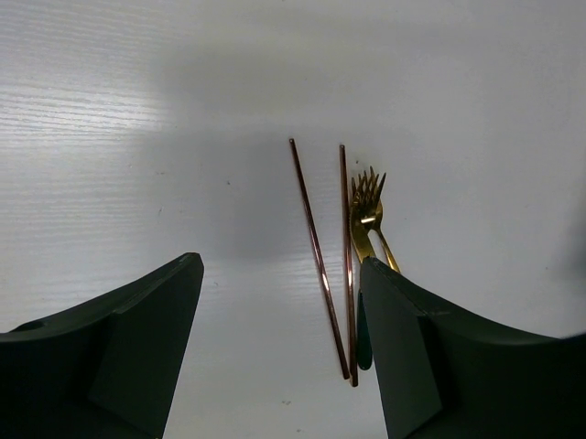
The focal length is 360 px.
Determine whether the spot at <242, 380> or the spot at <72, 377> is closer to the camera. spot at <72, 377>
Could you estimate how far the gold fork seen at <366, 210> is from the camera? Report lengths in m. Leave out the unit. 0.289
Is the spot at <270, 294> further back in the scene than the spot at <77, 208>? Yes
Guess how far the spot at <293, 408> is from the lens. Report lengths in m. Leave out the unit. 0.335
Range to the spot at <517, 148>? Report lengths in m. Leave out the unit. 0.321
